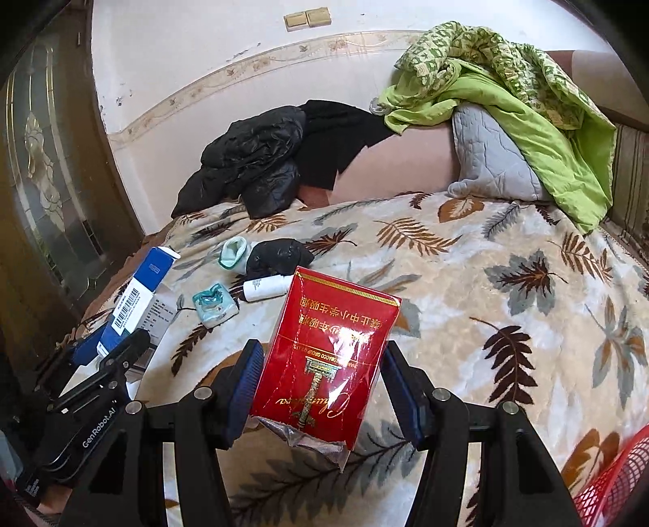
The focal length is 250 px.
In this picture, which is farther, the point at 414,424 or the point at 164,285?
the point at 164,285

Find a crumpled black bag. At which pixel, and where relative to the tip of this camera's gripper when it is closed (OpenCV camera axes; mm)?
(280, 256), offset (-57, -71, 219)

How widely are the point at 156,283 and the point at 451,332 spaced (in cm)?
28.9

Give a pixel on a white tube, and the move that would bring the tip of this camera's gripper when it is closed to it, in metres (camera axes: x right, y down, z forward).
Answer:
[266,288], offset (-0.077, -0.025, 0.219)

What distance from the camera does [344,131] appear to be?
24.73 inches

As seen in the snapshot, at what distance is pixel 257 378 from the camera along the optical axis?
104 millimetres

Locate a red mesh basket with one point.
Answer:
[617,483]

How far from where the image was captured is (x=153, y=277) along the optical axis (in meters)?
0.17

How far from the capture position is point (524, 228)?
0.36 meters

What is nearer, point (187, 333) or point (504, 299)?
point (504, 299)

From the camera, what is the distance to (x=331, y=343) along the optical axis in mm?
111

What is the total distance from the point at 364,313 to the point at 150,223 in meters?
1.34

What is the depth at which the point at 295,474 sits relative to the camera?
0.15m

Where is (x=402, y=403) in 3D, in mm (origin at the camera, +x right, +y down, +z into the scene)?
(31, 46, 82)

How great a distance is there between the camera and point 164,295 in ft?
0.59

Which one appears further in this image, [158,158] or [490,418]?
[158,158]

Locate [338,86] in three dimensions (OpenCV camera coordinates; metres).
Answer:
(0.067, -0.720, 0.720)

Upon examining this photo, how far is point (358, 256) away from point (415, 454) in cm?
30.0

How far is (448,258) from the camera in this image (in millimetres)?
347

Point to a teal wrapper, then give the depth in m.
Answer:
(213,306), 0.335 m

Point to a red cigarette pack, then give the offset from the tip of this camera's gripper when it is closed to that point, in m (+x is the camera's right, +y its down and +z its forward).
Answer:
(329,353), offset (0.003, -0.004, -0.020)

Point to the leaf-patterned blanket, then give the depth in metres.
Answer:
(467,292), 0.279 metres

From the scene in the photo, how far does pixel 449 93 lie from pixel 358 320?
77.1cm
